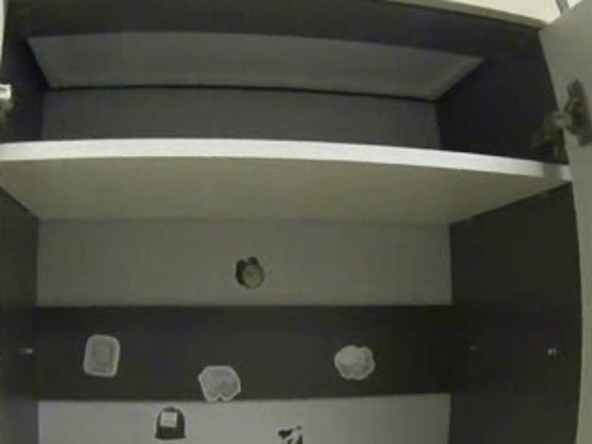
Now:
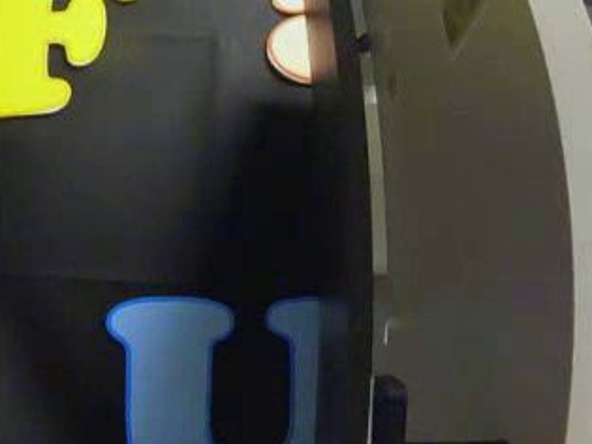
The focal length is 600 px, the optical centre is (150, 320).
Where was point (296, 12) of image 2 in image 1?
hidden
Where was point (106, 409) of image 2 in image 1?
out of view
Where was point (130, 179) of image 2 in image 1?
out of view
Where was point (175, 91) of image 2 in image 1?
out of view
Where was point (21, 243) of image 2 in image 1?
out of view
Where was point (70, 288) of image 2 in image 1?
out of view
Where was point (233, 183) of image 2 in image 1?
out of view
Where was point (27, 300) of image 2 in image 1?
out of view
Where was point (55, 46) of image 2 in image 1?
out of view
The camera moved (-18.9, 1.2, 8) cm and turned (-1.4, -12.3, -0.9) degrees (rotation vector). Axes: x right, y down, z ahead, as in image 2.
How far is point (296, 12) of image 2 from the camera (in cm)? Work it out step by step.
Same point in image 1: hidden, so can't triangulate
Depth: about 77.4 cm
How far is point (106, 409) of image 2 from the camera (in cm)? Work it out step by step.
Same point in image 1: out of view, so can't triangulate
Depth: about 80.1 cm
